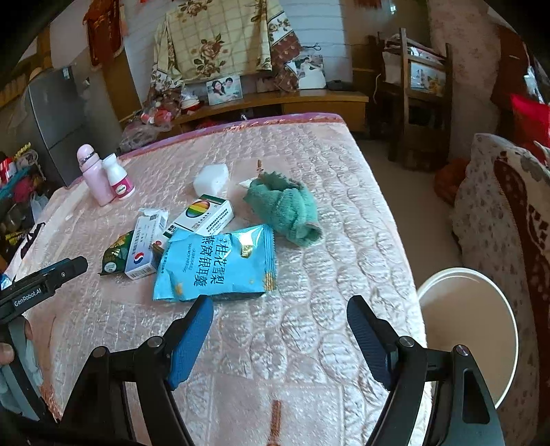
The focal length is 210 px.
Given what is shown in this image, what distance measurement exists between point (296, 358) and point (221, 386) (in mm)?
67

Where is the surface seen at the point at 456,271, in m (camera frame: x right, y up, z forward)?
(0.291, -0.045, 0.249)

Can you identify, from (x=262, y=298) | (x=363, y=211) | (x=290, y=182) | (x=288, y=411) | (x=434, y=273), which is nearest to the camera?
(x=288, y=411)

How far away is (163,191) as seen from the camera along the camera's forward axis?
36.6cm

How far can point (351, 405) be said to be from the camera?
0.118 meters

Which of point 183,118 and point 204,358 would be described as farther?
point 183,118

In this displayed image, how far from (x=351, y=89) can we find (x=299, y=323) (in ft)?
5.285

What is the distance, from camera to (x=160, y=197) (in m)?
0.352

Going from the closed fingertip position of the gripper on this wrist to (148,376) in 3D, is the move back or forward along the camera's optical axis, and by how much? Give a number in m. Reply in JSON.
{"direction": "back", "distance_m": 0.079}

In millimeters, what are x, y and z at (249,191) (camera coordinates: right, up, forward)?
(-35, 64, 258)

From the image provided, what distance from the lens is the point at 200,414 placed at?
0.123 metres

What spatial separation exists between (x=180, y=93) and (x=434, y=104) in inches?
68.09

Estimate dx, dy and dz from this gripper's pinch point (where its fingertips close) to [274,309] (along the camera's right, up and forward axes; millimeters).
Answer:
(-3, -23, 55)

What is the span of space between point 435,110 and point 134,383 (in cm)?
165.3

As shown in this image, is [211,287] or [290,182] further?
[290,182]

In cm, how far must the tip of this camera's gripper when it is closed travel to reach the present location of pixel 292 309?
5.9

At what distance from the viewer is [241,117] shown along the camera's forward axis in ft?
4.072

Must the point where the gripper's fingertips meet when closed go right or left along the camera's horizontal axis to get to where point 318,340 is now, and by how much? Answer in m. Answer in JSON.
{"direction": "right", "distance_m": 0.033}

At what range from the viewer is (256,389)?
13.7 cm

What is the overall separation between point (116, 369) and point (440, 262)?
0.933m

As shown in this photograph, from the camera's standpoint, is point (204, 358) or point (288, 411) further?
point (204, 358)

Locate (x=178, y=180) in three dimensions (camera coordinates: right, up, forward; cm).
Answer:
(-19.9, 12.7, 38.7)

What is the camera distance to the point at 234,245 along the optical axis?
205mm

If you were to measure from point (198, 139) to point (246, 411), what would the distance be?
2.143ft

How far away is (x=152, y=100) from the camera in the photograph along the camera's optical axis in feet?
3.700

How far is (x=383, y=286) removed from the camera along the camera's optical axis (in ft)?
0.597

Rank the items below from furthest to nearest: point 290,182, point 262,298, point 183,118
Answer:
point 183,118, point 290,182, point 262,298
